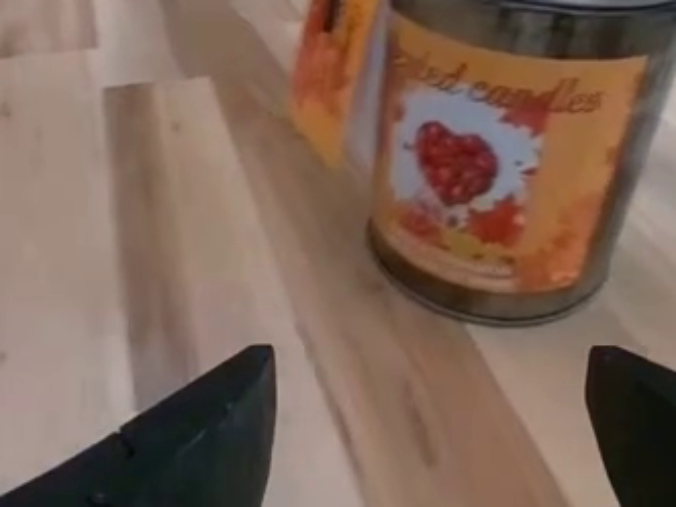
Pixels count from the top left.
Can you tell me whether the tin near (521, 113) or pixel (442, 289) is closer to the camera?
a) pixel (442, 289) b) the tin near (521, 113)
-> b
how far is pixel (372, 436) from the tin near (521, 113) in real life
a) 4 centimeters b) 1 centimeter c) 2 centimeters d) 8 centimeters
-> d
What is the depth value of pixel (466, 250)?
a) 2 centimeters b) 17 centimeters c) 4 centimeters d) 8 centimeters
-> b
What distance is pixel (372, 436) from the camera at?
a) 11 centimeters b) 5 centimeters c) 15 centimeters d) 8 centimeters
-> c
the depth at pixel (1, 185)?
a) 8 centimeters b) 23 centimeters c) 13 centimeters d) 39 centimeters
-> b
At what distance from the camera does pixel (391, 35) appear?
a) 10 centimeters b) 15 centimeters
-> b
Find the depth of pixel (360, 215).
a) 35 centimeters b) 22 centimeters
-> b
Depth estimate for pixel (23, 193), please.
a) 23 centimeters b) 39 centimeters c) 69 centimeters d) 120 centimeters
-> a
